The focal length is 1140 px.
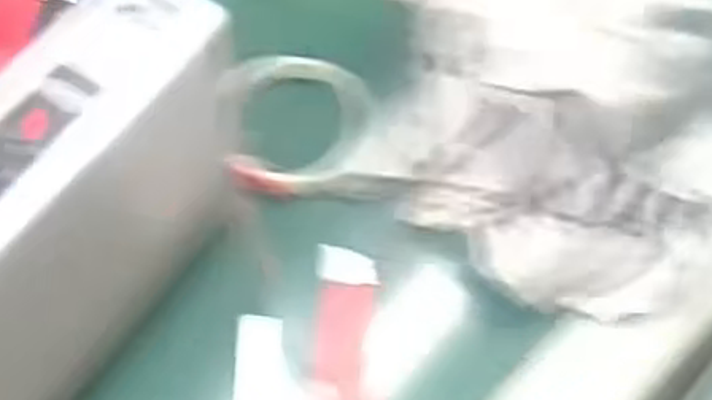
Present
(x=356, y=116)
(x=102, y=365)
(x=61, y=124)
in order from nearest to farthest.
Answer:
(x=61, y=124), (x=102, y=365), (x=356, y=116)

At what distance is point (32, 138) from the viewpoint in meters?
0.467

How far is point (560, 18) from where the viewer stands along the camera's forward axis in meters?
0.542

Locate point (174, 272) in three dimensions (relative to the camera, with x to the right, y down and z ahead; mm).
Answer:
(-97, 38, 600)

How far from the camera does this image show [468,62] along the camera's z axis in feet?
1.909

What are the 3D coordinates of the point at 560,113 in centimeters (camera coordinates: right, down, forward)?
(9.5, -4.0, 55.4)

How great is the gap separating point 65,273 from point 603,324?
26.4cm

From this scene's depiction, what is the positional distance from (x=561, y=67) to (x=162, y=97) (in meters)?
0.183

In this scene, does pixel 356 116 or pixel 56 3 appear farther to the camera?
pixel 356 116

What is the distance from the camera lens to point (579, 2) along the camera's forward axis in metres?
0.538

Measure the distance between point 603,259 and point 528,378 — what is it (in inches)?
2.94

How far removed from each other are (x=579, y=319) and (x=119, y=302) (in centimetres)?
23.1

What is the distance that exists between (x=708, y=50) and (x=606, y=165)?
0.226 feet

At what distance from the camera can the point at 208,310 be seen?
2.013 ft

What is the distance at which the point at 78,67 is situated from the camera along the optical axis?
49.2cm

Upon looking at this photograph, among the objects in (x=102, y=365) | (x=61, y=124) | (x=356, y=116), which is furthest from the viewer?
(x=356, y=116)

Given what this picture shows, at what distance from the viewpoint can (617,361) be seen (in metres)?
0.569

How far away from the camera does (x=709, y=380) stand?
0.597 metres

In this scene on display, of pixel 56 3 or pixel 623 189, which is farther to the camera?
pixel 623 189

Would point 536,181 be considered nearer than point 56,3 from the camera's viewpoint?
No

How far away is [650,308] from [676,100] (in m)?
0.101

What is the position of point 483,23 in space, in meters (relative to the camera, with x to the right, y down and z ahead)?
(0.061, -0.086, 0.575)

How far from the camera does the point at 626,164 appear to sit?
575mm
